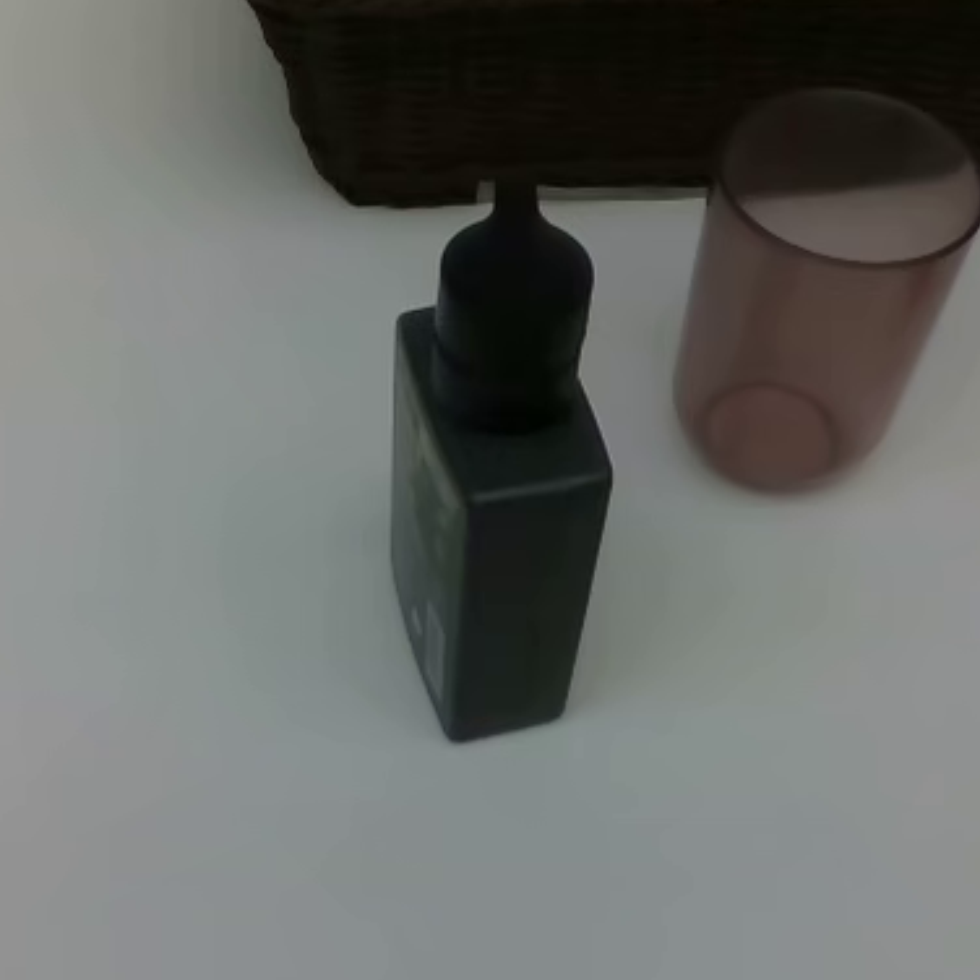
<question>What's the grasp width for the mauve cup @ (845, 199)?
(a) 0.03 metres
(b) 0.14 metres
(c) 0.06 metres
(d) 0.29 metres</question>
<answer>c</answer>
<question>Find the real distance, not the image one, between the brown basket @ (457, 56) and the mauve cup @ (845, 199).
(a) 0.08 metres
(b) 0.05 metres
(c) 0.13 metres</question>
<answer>c</answer>
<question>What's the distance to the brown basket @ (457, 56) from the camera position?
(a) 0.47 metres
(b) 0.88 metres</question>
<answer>a</answer>
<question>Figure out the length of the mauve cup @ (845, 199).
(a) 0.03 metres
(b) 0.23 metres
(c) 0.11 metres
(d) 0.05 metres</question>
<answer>c</answer>
